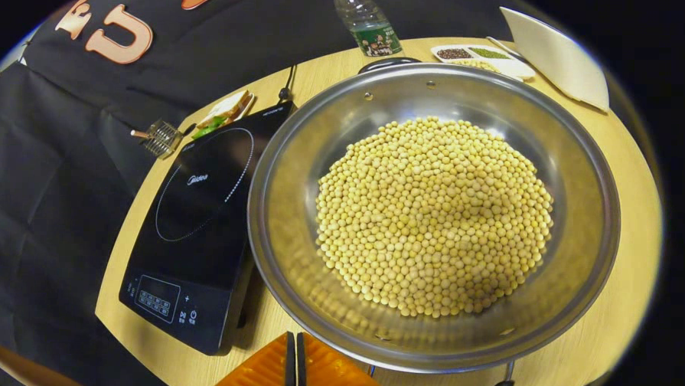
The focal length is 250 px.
Find which of the point at <233, 377> and the point at <154, 314> lies farther from the camera. Answer: The point at <154, 314>.
From where this photo was taken, how far away is the point at <266, 309>? Report lengths in mm. Roughly is fine. Answer: Around 209 mm.
What's the range from the camera to the point at <317, 125>? Report lengths in mm. Roughly is fine. Answer: Around 245 mm.
